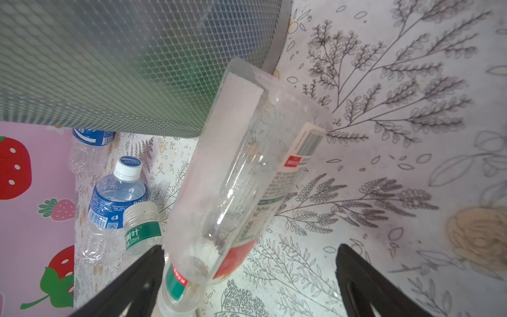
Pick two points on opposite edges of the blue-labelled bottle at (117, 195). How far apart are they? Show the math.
Physical size ≈ 16.4 cm
Endpoints: (90, 264), (134, 157)
Apparent size = √((134 - 90)² + (264 - 157)²) = 116 px
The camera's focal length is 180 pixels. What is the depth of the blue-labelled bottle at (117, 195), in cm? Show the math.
Depth = focal length · physical size / apparent size = 180 · 16.4 / 116 = 25.4 cm
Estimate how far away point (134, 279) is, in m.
0.07
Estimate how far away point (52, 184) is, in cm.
58.6
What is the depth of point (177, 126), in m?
0.15
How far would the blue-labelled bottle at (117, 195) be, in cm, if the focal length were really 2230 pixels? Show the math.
Depth = focal length · physical size / apparent size = 2230 · 16.4 / 116 = 315.3 cm
